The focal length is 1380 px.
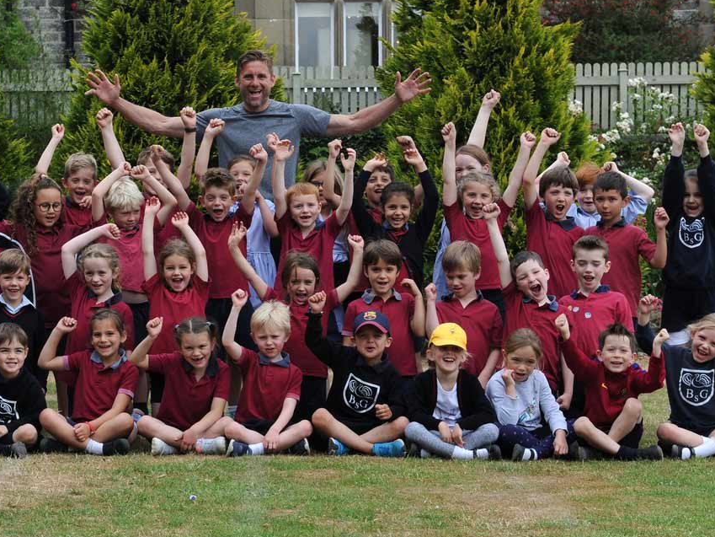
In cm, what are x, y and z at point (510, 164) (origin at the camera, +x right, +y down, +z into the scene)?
(134, -91, 1210)

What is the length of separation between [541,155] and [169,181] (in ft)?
7.47

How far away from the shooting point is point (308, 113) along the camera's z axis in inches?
350

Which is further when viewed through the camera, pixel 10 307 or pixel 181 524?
pixel 10 307

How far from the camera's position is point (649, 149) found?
51.5 feet

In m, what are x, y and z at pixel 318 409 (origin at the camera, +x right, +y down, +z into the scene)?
(-0.22, 0.80, 7.81)

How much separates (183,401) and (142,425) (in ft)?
0.95

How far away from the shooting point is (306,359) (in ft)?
26.5

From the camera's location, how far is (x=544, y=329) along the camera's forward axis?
8.00 meters

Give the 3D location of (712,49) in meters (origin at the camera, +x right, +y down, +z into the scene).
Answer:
(4.02, -2.49, 15.77)

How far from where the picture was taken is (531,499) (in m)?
6.26

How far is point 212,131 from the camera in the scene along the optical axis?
843 centimetres

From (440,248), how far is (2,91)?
8.61 meters

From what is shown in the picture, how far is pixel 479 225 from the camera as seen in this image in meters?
8.48

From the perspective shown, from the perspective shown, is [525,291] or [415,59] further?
[415,59]

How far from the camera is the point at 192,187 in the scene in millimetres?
11492

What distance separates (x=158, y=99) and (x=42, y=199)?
4.34 m

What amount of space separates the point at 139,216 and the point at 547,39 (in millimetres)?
5329

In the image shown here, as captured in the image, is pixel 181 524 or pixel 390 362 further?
pixel 390 362

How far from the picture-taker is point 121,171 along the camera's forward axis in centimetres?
843

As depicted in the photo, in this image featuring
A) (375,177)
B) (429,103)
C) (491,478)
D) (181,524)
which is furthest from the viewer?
(429,103)

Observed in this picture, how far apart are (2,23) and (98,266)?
37.0ft

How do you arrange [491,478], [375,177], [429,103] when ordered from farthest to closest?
[429,103] → [375,177] → [491,478]
